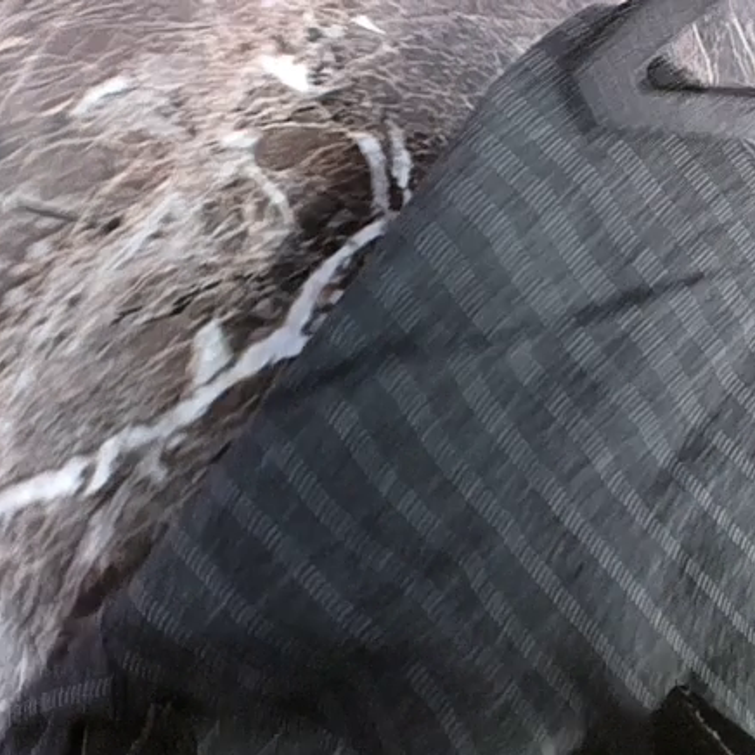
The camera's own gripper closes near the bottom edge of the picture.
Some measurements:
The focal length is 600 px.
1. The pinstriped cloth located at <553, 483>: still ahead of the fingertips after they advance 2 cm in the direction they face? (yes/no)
Yes.
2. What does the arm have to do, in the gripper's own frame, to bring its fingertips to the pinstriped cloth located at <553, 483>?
Right 0.024 m, up 0.030 m and forward 0.034 m.
